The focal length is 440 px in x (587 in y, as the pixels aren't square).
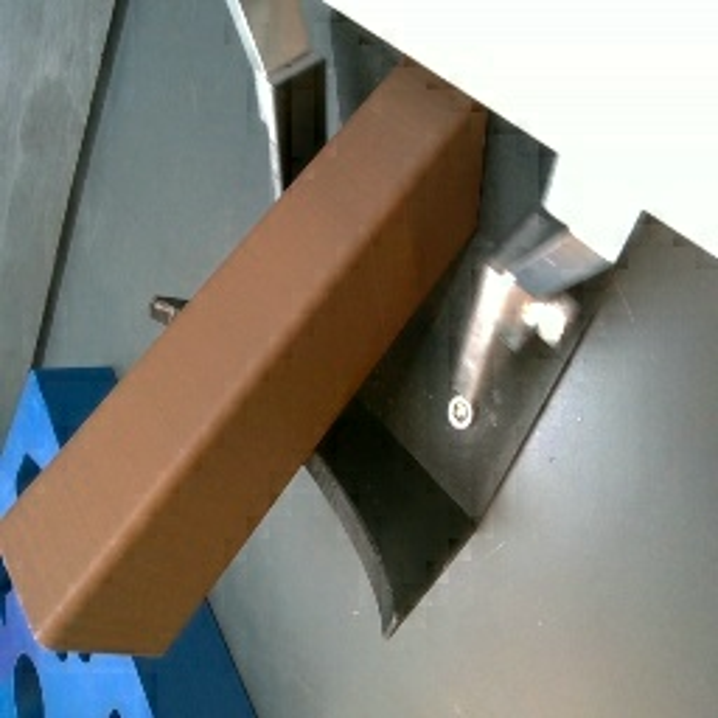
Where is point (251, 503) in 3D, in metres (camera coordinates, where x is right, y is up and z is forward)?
(-0.028, -0.030, 0.123)

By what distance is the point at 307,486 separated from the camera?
0.723ft

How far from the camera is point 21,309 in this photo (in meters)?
0.346

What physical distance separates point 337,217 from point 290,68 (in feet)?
0.166

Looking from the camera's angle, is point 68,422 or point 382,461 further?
point 68,422

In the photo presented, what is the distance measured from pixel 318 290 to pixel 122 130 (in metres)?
0.265

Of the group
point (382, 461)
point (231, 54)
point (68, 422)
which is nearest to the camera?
point (382, 461)

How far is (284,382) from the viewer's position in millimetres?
112

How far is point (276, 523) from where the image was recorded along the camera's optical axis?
0.232m

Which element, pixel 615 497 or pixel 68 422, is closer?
pixel 615 497

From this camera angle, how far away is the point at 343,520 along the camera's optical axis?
137 mm

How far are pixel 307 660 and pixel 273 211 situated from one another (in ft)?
0.579

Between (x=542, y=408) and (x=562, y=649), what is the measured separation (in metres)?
0.067

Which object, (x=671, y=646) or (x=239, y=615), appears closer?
(x=671, y=646)

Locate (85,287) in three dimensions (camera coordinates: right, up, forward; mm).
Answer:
(-200, 42, 329)

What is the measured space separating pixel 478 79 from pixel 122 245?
0.289 m

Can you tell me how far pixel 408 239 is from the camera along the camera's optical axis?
0.128 m

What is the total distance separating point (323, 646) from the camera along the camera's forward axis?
0.709ft

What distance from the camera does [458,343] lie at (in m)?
0.171

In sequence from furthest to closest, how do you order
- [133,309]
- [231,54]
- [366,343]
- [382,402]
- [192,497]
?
1. [133,309]
2. [231,54]
3. [382,402]
4. [366,343]
5. [192,497]

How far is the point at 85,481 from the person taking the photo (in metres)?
0.101

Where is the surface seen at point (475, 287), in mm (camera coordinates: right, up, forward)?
(48, 21, 167)

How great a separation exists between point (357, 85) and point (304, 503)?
14.6cm
